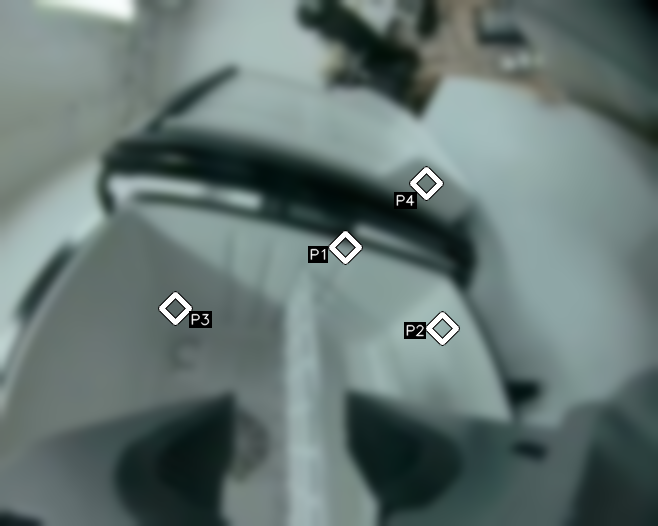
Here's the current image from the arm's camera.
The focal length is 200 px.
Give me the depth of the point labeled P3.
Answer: approx. 9.2 inches
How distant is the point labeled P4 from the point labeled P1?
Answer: approx. 4.8 inches
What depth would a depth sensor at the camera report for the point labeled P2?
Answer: approx. 10.3 inches
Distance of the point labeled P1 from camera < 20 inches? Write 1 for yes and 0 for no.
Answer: 1
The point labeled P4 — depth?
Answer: approx. 8.8 inches
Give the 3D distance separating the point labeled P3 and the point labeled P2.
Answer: approx. 15.1 inches
